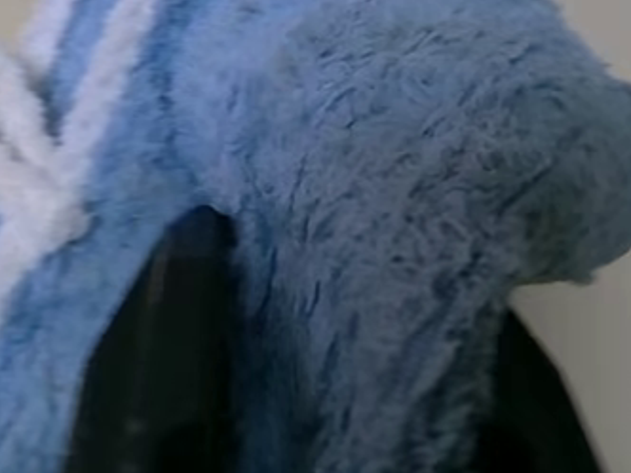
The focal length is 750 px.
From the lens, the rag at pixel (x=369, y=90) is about one hundred one millimetres away.
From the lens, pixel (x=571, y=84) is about ninety-eight millimetres away.
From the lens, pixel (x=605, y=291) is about one hundred seventy-two millimetres away.
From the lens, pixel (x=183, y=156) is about one hundred twenty-one millimetres away.
